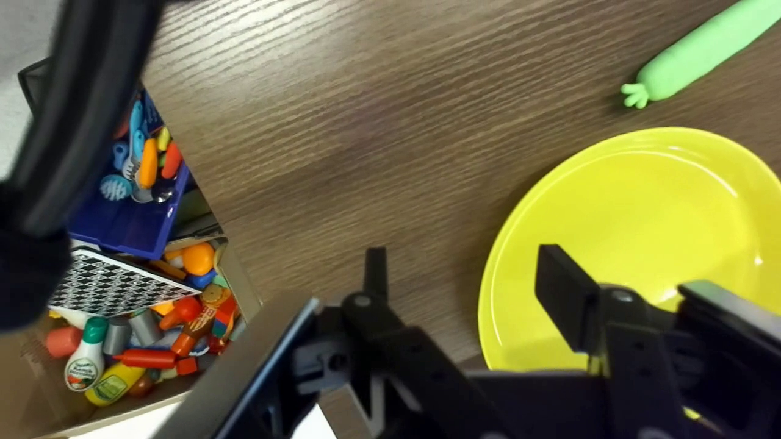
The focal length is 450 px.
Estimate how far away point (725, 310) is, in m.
0.109
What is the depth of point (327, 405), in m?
0.272
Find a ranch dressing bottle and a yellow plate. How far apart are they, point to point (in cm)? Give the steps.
Ranch dressing bottle: pixel (85, 364), depth ~ 81.9 cm
Yellow plate: pixel (657, 206), depth ~ 25.3 cm
Difference across the image ~ 75.9 cm
Depth difference = 81.9 - 25.3 = 56.6 cm
Straight-line distance = sqrt(difference across the image**2 + depth difference**2) = sqrt(75.9**2 + 56.6**2) = 94.7 cm
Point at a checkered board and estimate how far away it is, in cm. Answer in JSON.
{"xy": [107, 287], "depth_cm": 70.7}
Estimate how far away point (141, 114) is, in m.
0.623
